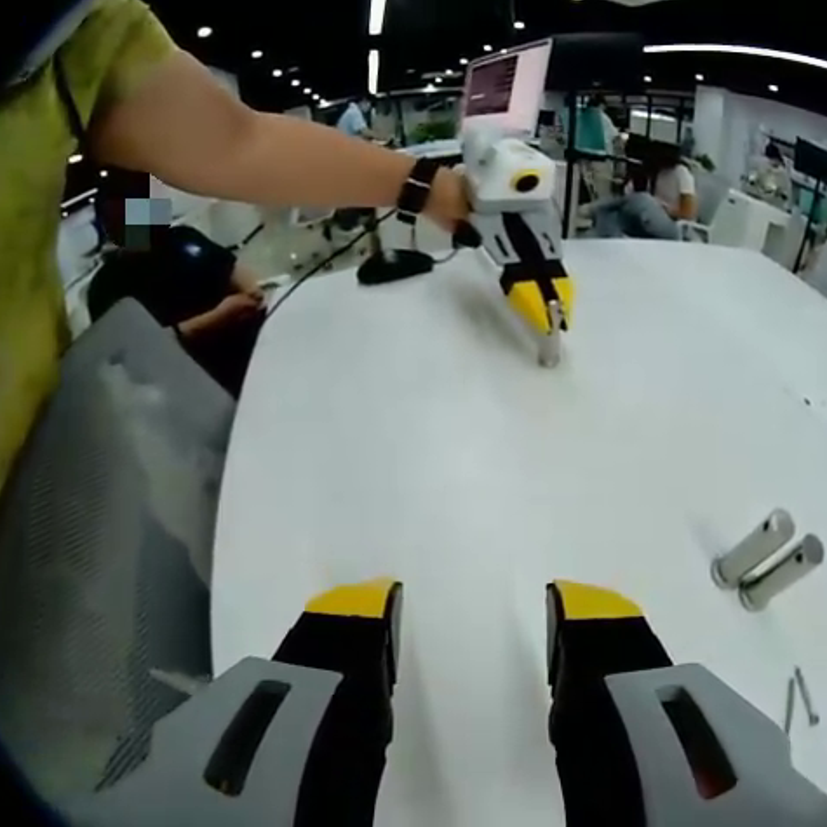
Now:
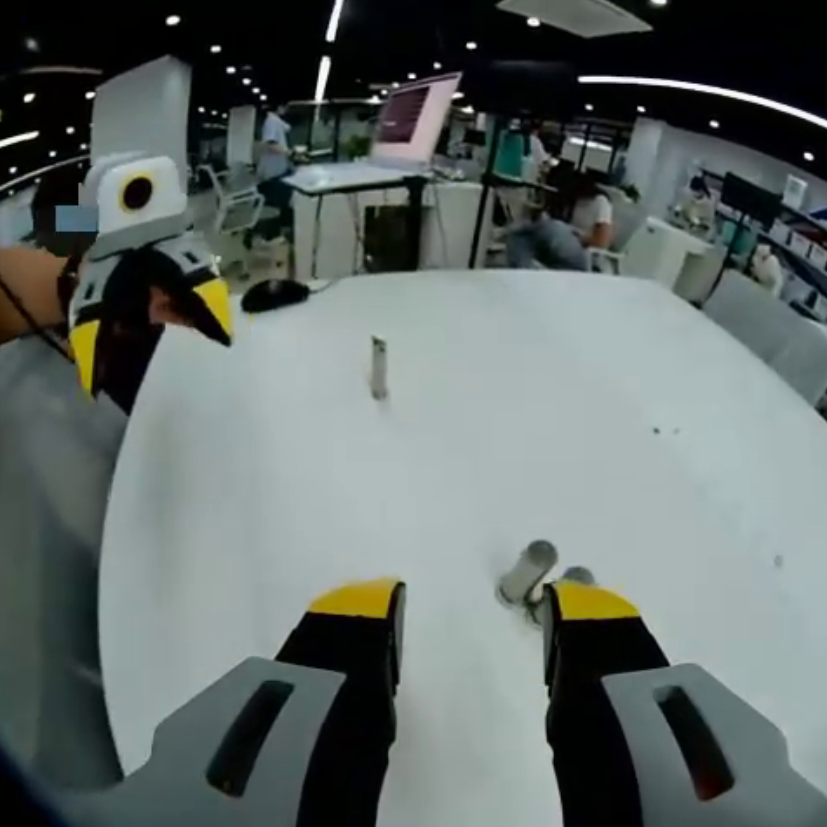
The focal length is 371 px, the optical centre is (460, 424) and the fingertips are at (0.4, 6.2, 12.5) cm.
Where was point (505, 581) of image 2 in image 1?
[723, 560]
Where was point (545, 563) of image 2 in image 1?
[783, 534]
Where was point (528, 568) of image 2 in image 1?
[762, 542]
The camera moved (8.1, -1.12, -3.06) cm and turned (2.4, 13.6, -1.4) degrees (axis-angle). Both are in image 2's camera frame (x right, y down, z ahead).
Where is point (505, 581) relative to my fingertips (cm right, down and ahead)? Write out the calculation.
Match in image 1: (723, 560)
Lens distortion: too large to triangulate
Depth by eye ≈ 23.0 cm
Right of the camera ≈ 3.0 cm
Down from the camera ≈ 10.5 cm
From the fingertips = (right, down, depth) - fingertips = (3.0, 10.5, 23.0) - (0.4, 6.2, 12.5) = (2.6, 4.3, 10.5) cm
Between the fingers? no
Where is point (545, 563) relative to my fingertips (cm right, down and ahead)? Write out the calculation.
Match in image 1: (783, 534)
Lens distortion: too large to triangulate
Depth by eye ≈ 19.1 cm
Right of the camera ≈ 4.7 cm
Down from the camera ≈ 7.7 cm
From the fingertips = (right, down, depth) - fingertips = (4.7, 7.7, 19.1) - (0.4, 6.2, 12.5) = (4.3, 1.5, 6.6) cm
Between the fingers? no
